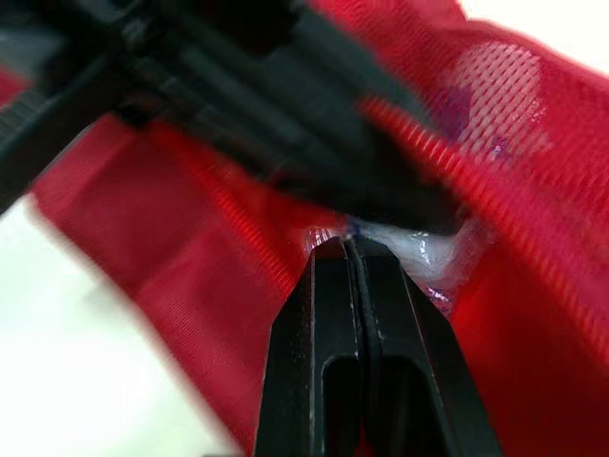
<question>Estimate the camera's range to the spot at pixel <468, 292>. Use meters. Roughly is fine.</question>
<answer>~0.09 m</answer>
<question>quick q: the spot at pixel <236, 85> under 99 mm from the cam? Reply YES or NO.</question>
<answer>YES</answer>
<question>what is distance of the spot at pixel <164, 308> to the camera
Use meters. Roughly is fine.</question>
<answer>~0.12 m</answer>
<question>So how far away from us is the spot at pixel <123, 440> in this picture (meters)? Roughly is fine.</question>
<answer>~0.11 m</answer>
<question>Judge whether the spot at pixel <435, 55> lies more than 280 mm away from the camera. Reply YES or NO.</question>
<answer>NO</answer>
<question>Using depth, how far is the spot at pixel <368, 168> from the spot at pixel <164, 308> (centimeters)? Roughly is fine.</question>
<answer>~8 cm</answer>
